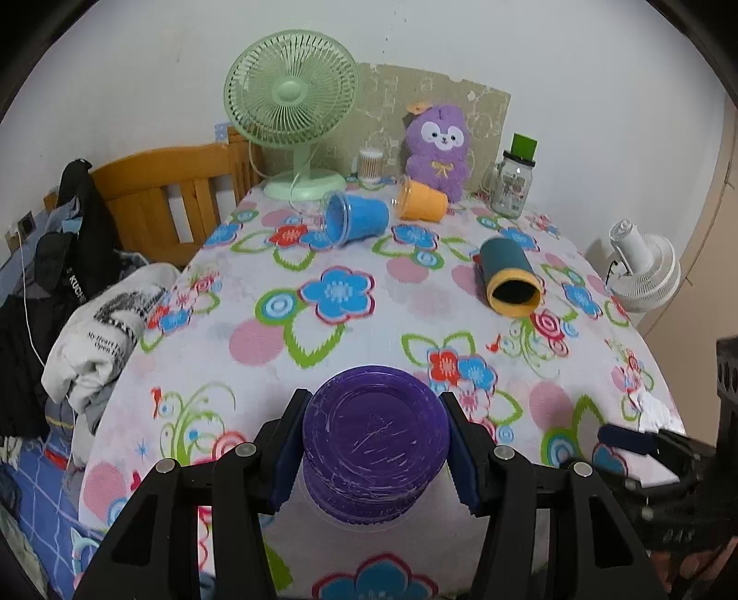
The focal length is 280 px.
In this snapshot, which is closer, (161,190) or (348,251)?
(348,251)

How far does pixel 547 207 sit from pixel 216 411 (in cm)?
86.9

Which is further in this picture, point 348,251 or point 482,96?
point 482,96

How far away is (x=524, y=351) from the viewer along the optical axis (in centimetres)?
27.2

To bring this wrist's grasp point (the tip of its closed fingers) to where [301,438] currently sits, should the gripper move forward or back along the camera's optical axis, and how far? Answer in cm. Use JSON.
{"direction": "back", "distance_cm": 3.5}

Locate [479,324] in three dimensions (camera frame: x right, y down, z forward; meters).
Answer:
(0.119, 0.003, 0.296)

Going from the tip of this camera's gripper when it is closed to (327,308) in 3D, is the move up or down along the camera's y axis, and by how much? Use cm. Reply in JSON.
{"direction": "up", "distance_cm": 4.8}

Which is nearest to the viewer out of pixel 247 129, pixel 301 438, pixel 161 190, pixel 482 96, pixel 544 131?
pixel 301 438

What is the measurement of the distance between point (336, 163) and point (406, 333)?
1.671 ft

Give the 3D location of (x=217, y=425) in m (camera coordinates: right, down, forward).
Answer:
(-0.123, 0.083, 0.191)

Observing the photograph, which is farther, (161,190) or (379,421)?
(161,190)

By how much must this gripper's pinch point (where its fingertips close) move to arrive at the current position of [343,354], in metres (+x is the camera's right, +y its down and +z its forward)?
(-0.025, -0.005, 0.124)

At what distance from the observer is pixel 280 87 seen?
29.6 cm

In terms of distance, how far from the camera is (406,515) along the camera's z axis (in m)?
0.160

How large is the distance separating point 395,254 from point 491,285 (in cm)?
14.1

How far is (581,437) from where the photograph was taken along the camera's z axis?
7.89 inches

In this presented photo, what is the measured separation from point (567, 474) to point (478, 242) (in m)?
0.424

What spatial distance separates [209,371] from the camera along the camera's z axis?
22.4 centimetres

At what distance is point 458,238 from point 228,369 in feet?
1.244

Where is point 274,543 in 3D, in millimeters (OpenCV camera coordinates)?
(-64, 146, 136)

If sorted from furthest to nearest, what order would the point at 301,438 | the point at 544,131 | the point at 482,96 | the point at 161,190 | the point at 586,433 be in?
the point at 161,190
the point at 544,131
the point at 482,96
the point at 586,433
the point at 301,438

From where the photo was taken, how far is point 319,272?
336mm

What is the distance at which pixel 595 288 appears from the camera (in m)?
0.389

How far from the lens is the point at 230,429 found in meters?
0.191

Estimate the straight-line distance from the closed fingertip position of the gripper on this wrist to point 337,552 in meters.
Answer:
0.117

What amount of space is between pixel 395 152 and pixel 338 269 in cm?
41.2

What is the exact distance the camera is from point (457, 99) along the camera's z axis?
18.50 inches
